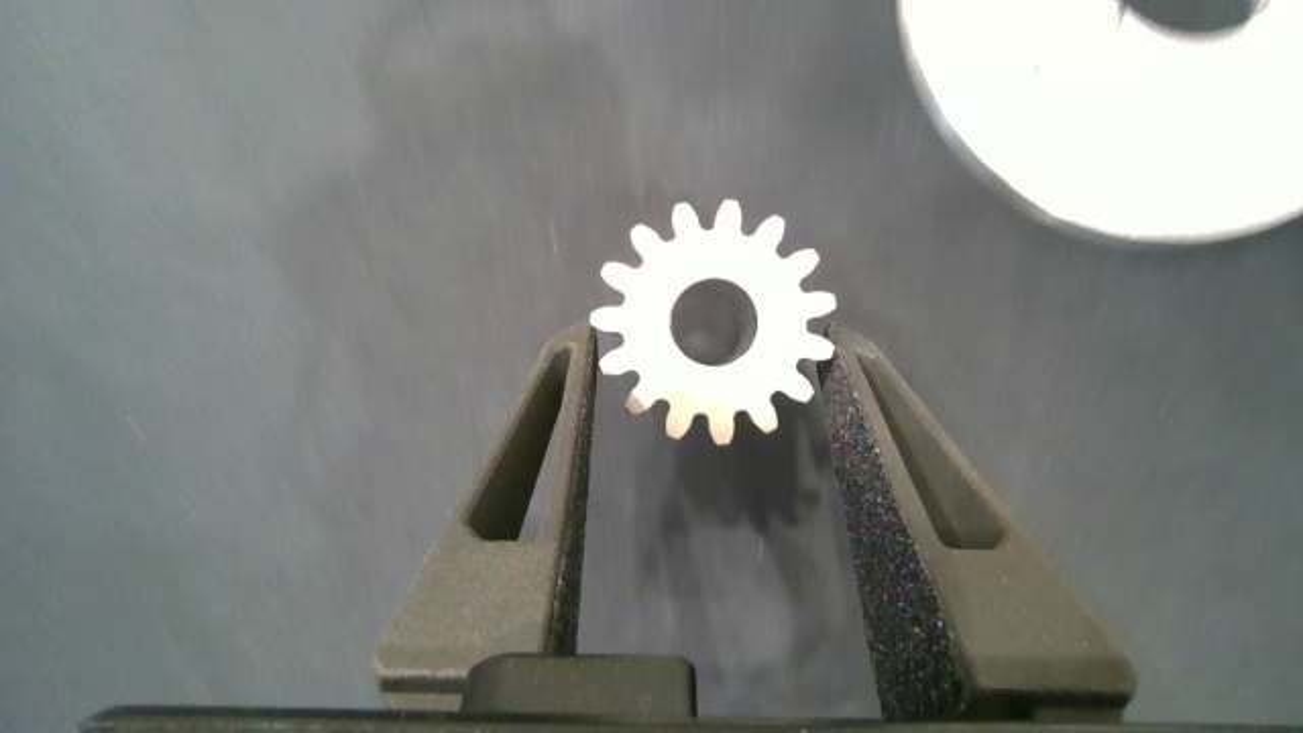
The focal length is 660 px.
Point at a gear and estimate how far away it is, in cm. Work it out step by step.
Position in the image: (717, 389)
Opposite edges: (631, 240), (782, 391)
Apparent size = √((782 − 631)² + (391 − 240)²) = 214 px
Real size ≈ 3.5 cm
Distance = focal length × real size ÷ apparent size = 660 × 3.5 ÷ 214 = 10.8 cm
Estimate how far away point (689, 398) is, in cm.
10.7
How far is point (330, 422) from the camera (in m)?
0.171
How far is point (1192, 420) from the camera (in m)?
0.176
